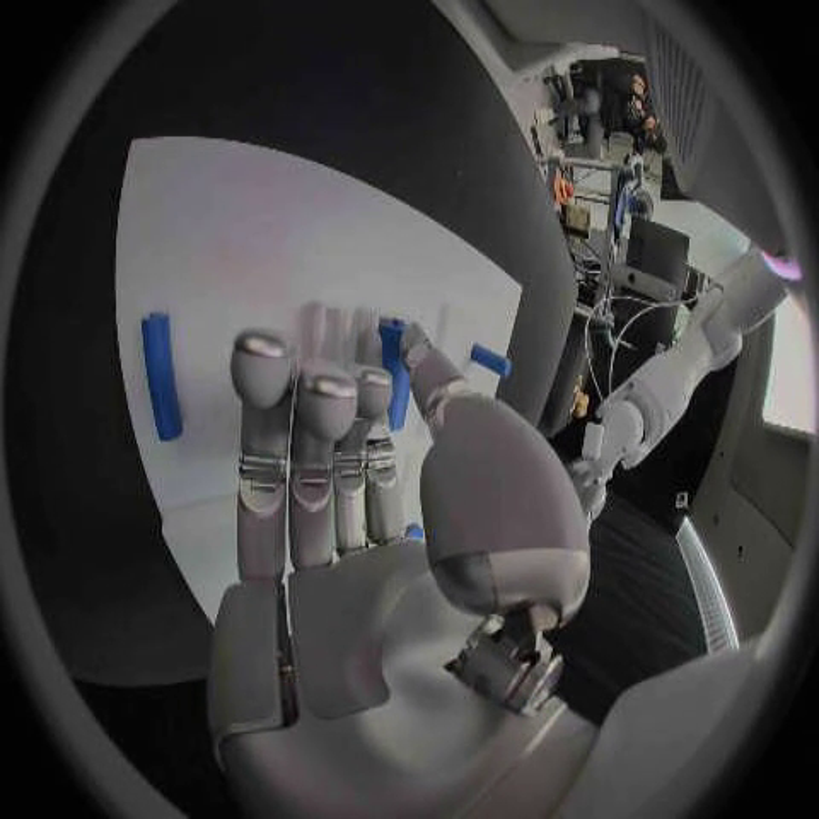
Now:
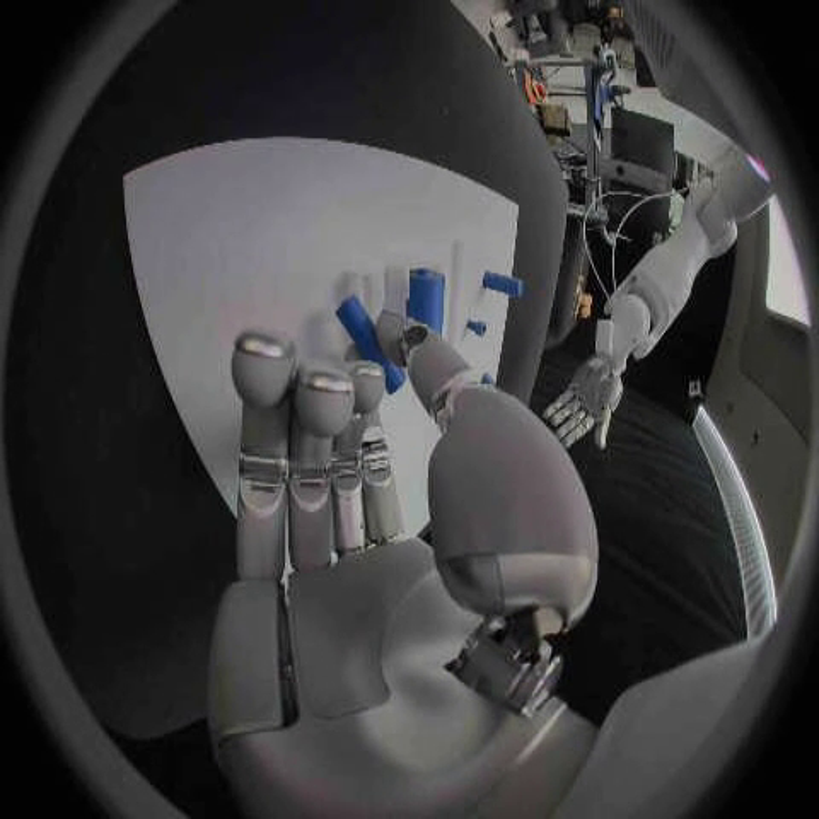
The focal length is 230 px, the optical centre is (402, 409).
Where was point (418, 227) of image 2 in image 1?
[408, 279]
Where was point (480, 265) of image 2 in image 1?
[470, 336]
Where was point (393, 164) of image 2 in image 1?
[391, 208]
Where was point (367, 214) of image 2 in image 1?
[354, 249]
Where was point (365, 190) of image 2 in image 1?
[357, 225]
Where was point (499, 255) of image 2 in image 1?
[494, 332]
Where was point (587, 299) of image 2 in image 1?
[584, 399]
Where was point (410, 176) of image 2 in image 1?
[407, 225]
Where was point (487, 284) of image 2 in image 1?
[475, 357]
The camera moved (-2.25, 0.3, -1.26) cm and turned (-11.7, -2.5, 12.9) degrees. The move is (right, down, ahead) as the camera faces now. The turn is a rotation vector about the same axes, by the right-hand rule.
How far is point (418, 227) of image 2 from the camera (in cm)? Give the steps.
In image 1: (408, 279)
Lens distortion: too large to triangulate
Depth ≈ 15.4 cm
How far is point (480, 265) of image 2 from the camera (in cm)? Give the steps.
In image 1: (470, 336)
Lens distortion: too large to triangulate
Depth ≈ 22.5 cm
